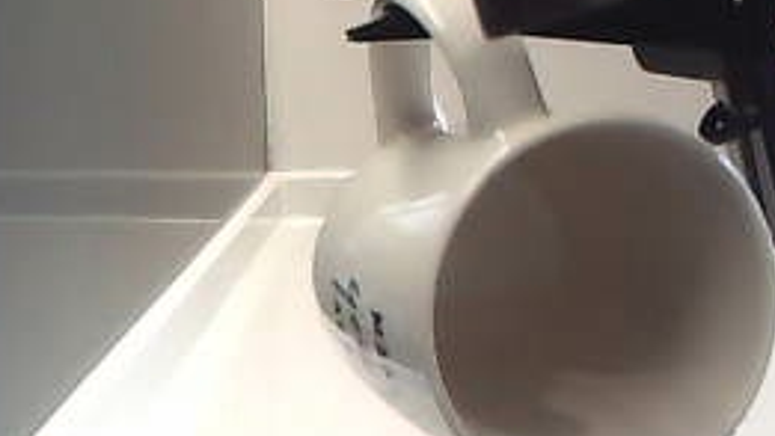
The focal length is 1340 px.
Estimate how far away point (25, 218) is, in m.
0.719
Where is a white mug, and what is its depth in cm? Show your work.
Location: (547, 283)
Endpoints: (373, 158), (746, 407)
Size in pixels = sqrt((746 - 373)^2 + (407 - 158)^2) = 448 px
Actual size ≈ 10.6 cm
Distance from the camera = focal length * actual size / size in pixels = 1340 * 10.6 / 448 = 31.7 cm
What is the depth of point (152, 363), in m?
0.905
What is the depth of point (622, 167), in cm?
31.6
